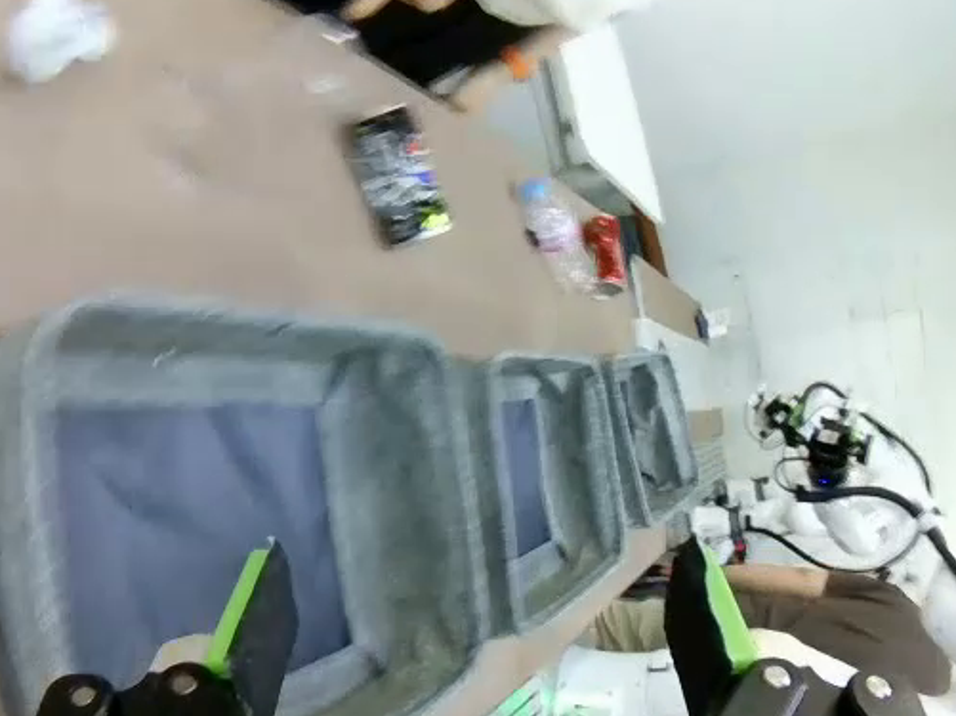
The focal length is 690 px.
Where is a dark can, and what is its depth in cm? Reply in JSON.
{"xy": [401, 176], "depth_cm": 54.3}
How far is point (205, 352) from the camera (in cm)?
36.0
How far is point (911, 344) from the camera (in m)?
2.891
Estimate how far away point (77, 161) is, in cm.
32.4
